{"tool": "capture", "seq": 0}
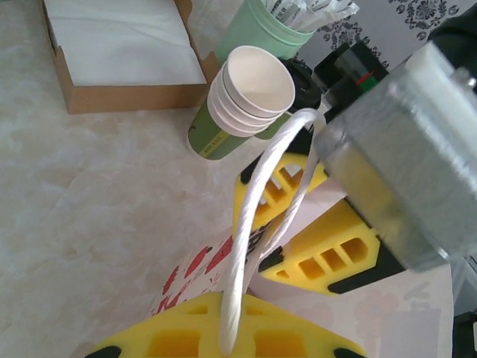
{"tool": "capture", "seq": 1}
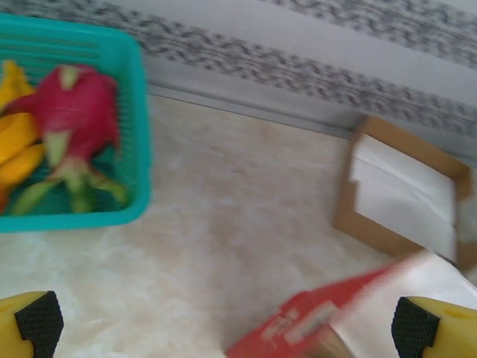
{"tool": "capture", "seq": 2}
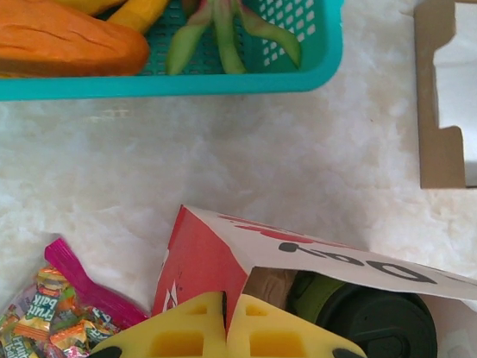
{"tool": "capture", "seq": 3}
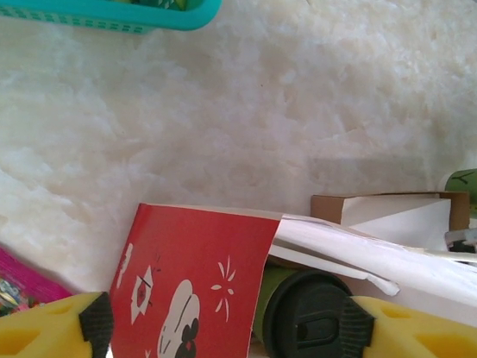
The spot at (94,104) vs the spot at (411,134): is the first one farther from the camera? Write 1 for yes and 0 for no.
0
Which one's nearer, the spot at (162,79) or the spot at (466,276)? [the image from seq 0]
spot at (162,79)
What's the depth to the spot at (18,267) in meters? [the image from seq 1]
0.354
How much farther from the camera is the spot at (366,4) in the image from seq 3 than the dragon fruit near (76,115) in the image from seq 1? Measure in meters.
0.103
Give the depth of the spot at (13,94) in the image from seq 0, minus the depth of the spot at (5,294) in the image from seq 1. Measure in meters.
0.052
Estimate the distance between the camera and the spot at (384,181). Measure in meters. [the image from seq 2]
0.372
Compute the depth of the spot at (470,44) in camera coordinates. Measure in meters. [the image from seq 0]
0.135
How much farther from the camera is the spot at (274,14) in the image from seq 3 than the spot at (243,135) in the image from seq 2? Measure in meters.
0.061
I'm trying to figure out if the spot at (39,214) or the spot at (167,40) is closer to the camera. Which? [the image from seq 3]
spot at (39,214)
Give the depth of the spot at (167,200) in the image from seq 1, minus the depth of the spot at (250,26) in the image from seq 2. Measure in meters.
0.159
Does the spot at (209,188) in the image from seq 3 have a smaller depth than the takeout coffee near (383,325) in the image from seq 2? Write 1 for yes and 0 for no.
0
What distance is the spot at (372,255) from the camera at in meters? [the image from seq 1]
0.516
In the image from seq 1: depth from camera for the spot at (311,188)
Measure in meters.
0.542
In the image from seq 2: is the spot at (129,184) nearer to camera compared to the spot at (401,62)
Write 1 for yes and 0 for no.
1
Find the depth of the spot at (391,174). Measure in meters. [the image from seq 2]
0.374
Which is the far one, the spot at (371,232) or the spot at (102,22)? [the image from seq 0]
spot at (102,22)
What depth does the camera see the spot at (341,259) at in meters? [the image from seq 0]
0.156
